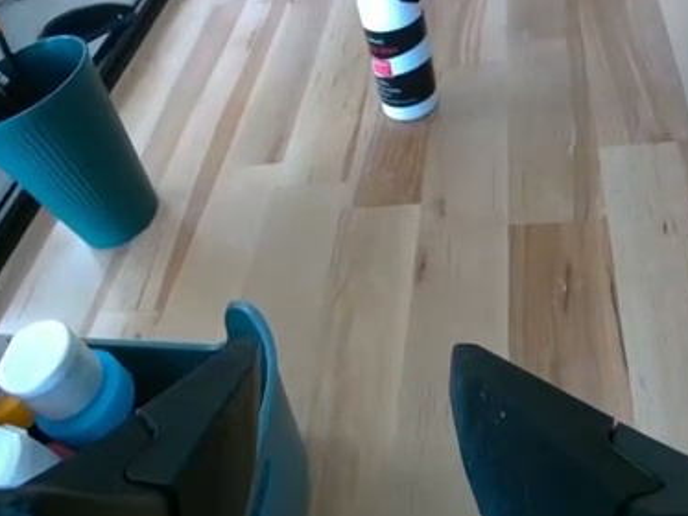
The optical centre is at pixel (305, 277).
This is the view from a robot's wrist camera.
With x right, y down, z forward as the camera axes, give the position of the teal cup relative to the gripper's fingertips in mm. (-136, -87, 199)
